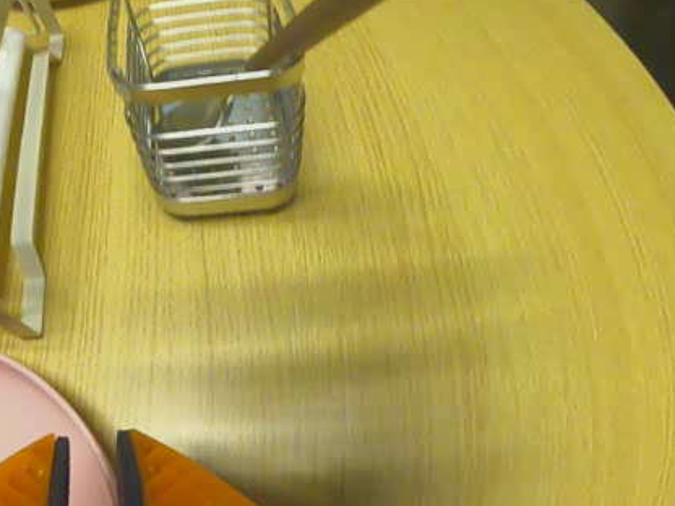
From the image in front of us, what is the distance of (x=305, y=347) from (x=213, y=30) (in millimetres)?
190

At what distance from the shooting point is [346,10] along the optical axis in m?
0.135

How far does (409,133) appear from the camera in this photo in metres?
0.284

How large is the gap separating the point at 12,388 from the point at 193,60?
21.7 centimetres

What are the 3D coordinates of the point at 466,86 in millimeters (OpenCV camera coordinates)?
(88, -109, 307)

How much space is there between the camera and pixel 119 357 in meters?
0.210

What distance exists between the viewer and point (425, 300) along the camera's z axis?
0.772ft

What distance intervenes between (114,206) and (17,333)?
89mm

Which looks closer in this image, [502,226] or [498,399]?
[498,399]

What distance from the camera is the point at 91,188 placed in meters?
0.254

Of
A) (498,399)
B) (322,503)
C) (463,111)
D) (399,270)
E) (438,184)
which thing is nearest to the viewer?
(322,503)

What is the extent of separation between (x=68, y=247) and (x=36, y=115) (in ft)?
0.324

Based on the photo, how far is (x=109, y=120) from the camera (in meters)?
0.278

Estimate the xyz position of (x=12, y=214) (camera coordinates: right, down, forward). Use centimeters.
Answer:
(-15.6, -2.1, 22.2)

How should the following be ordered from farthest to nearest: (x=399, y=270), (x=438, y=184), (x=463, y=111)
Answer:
(x=463, y=111)
(x=438, y=184)
(x=399, y=270)

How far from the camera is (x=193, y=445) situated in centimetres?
19.5

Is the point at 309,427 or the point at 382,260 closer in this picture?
the point at 309,427

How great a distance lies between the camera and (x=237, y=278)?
9.22 inches

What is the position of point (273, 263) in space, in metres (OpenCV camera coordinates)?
(-0.029, 0.005, 0.239)

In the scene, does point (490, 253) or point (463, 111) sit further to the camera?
point (463, 111)

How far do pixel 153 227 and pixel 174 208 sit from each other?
0.019m

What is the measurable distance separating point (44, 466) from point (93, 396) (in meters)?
0.099

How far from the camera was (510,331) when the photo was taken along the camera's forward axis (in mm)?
230
